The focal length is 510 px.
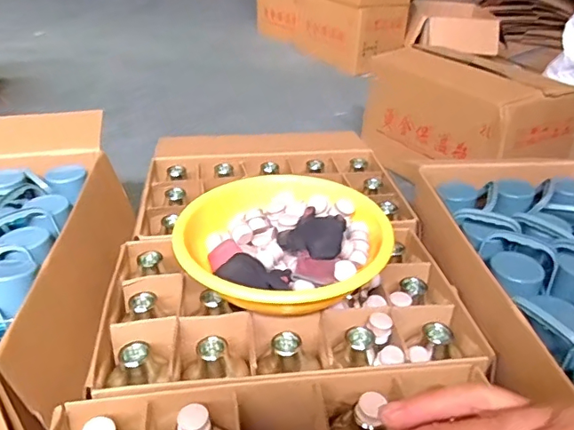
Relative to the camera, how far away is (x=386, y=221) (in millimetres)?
875

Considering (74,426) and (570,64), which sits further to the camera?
(570,64)

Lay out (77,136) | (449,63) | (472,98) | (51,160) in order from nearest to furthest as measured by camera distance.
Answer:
(51,160)
(77,136)
(472,98)
(449,63)

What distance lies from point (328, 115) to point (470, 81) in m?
0.989

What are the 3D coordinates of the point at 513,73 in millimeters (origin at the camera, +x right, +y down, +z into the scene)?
(713, -447, 1604)

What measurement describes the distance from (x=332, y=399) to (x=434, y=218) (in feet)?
1.569

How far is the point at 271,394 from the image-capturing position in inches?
28.80

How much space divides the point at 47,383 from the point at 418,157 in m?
1.465

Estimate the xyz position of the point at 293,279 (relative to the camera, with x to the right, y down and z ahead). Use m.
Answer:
(0.011, 0.104, 0.819)

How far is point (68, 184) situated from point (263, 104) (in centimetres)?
189.8

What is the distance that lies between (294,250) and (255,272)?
0.329ft

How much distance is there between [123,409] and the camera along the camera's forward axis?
2.219ft

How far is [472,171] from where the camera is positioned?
1.202 meters

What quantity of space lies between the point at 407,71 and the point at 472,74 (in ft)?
0.989

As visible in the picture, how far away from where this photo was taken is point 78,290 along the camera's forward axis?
908 mm

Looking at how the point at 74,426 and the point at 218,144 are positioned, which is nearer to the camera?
the point at 74,426

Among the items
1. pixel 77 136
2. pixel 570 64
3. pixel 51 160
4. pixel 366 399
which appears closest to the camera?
pixel 366 399

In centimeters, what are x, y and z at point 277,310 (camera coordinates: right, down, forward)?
(-1.5, 15.3, 81.4)

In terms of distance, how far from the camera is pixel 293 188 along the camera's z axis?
0.996 m

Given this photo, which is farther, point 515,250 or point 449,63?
point 449,63

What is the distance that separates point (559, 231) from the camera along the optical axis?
3.129ft

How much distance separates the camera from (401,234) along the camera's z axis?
41.38 inches

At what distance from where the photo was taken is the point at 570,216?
3.519 ft
